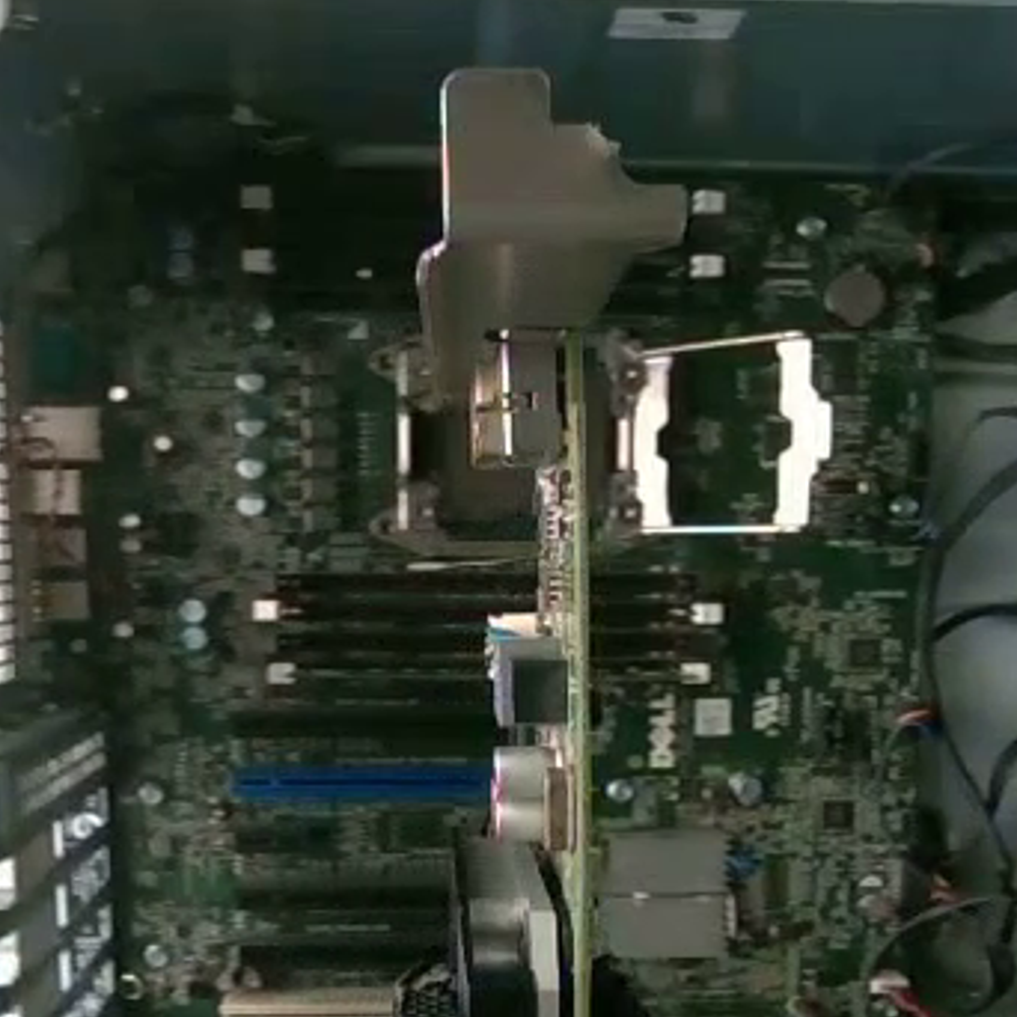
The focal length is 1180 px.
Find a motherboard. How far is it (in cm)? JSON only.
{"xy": [310, 569], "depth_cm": 40.5}
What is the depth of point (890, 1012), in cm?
42.6
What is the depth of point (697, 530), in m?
0.389
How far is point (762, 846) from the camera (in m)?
0.421
